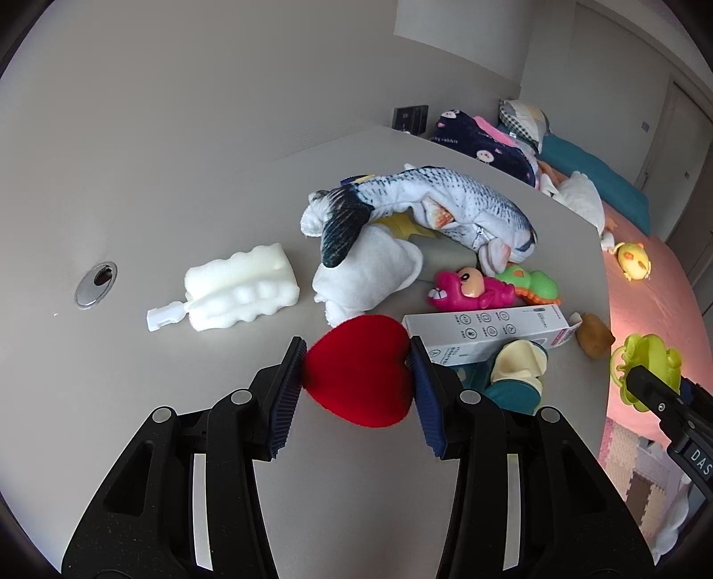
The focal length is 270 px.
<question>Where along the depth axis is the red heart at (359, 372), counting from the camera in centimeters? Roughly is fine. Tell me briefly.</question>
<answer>Around 10 cm.</answer>
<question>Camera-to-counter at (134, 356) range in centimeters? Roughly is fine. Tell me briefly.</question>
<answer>The camera is 15 cm from the counter at (134, 356).</answer>
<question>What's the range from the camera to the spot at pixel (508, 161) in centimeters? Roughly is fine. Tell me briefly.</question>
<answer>About 56 cm from the camera.</answer>
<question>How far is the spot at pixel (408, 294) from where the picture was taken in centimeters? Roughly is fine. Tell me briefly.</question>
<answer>About 22 cm from the camera.</answer>
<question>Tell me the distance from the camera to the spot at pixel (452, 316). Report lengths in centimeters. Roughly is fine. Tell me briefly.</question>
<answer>Around 17 cm.</answer>
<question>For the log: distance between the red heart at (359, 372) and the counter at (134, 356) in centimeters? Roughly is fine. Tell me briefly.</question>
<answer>roughly 18 cm</answer>
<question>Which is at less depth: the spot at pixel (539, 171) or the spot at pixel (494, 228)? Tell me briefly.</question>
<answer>I'd say the spot at pixel (494, 228).</answer>
